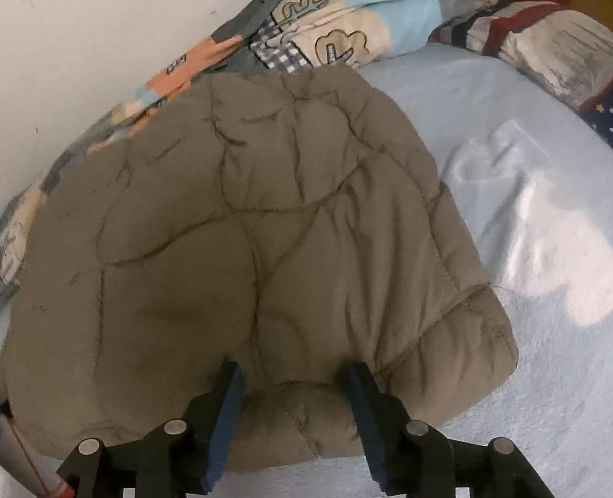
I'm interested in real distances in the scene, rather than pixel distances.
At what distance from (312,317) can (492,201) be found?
0.176 m

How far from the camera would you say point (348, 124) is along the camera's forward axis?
0.194 metres

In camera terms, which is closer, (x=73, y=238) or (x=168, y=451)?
(x=168, y=451)

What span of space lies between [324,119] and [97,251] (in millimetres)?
178

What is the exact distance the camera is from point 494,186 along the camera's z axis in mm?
208

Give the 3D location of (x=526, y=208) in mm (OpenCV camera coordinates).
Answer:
(167, -37, 184)

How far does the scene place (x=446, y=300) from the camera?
0.115 meters

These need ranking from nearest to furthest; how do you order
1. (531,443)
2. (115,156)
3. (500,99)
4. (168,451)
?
(168,451) < (531,443) < (115,156) < (500,99)

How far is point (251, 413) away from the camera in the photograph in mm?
110

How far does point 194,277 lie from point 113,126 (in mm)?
501

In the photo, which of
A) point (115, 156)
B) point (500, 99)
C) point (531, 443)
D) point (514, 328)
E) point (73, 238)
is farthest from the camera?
point (500, 99)

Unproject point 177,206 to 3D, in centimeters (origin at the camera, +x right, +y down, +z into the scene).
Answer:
(-7.8, -2.8, 17.1)

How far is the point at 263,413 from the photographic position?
10.9 cm

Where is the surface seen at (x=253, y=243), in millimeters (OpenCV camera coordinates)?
(-27, -3, 152)

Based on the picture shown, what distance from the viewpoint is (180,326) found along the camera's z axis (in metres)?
0.134

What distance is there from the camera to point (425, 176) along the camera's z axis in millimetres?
153

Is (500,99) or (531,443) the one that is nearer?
(531,443)

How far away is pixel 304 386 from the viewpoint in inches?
4.43

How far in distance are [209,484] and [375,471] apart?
0.143 ft

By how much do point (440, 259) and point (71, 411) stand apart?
0.221m

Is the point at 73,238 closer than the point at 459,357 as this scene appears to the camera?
No

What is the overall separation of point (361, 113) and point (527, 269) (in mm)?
155

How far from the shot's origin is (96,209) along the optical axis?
18.9 cm
